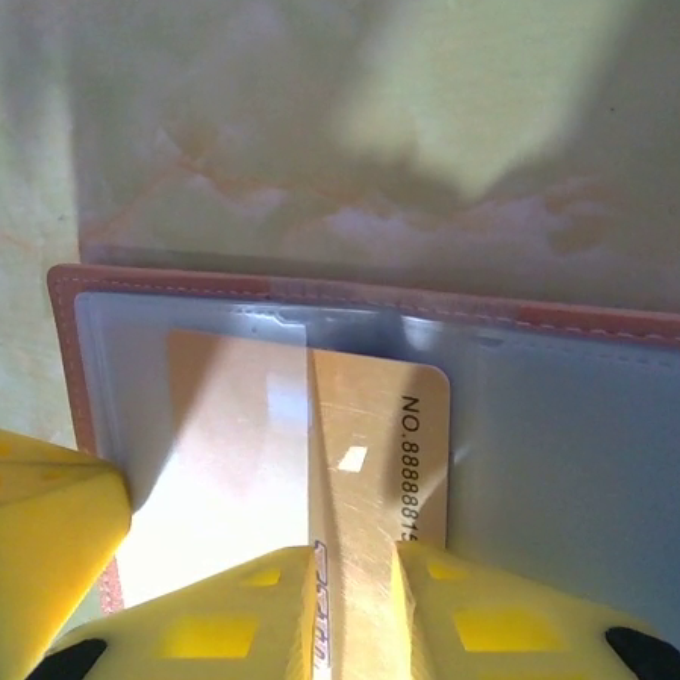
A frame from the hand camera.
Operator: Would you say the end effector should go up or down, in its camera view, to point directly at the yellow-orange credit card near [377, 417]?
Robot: Up
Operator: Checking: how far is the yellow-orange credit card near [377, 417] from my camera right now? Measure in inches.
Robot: 3.8 inches
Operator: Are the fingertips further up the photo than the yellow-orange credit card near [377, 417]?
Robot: No
